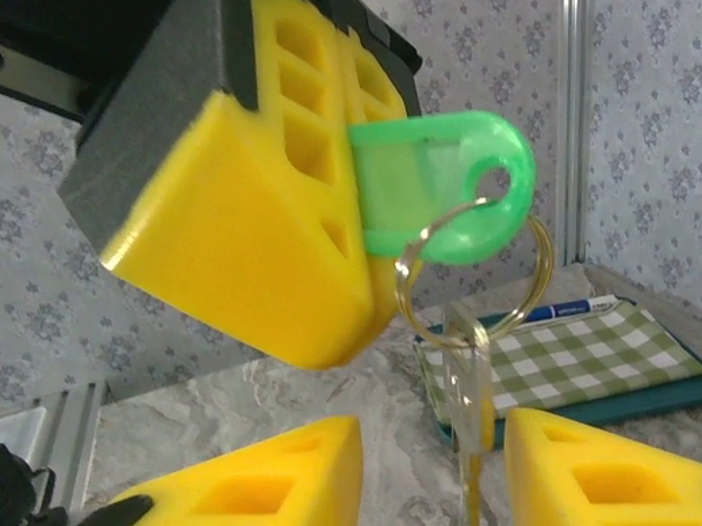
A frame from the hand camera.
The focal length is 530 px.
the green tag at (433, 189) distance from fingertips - 45 mm
